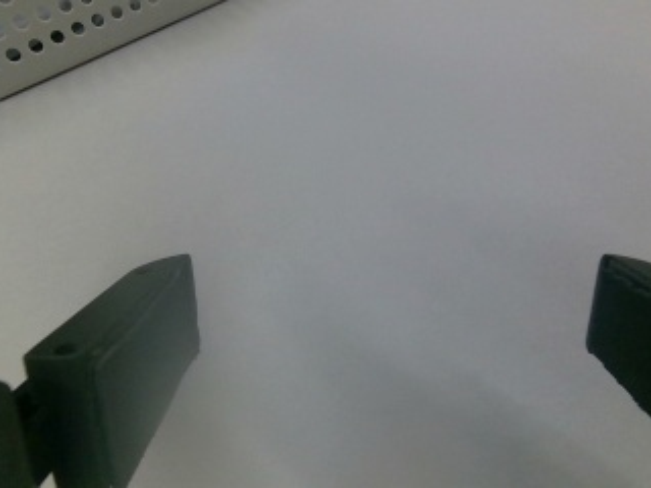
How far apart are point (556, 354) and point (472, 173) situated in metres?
0.09

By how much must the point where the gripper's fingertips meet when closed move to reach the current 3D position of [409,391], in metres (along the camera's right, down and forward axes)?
(0.011, 0.039, 0.024)

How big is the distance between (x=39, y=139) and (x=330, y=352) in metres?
0.23

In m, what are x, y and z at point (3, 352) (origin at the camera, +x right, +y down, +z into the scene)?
(-0.120, 0.041, 0.172)

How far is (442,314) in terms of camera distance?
0.496 feet

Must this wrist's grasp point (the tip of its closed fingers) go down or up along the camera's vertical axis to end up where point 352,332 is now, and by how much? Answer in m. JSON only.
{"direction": "down", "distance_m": 0.024}

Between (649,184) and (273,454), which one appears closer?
(273,454)

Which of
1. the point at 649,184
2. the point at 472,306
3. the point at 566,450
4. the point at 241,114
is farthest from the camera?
the point at 241,114

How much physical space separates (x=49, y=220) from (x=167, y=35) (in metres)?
0.20

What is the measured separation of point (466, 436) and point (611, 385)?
4.6 centimetres

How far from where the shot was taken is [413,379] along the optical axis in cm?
13.8

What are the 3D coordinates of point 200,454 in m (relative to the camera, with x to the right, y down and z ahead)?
(-0.037, 0.063, 0.135)

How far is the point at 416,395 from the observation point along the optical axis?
135 millimetres

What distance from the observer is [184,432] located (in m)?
0.14

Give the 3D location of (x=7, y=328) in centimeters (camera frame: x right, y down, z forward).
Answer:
(-12.4, 3.3, 18.0)

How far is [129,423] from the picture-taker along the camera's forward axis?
0.07m

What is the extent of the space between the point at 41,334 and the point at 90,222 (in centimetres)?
5.9

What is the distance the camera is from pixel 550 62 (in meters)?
0.24

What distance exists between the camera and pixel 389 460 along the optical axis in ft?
0.41

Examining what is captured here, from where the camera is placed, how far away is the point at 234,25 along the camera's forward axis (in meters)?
0.34

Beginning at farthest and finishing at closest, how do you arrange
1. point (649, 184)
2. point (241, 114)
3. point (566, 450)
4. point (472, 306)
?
point (241, 114) > point (649, 184) > point (472, 306) > point (566, 450)

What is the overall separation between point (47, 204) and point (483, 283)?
21.1 centimetres

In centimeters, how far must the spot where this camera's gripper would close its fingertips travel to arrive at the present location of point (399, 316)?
4.7

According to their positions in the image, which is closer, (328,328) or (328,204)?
(328,328)

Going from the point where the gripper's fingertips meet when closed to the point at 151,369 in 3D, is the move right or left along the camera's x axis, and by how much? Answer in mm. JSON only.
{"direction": "left", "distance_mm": 45}

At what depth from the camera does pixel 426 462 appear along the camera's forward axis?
122 mm

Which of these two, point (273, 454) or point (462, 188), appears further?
point (462, 188)
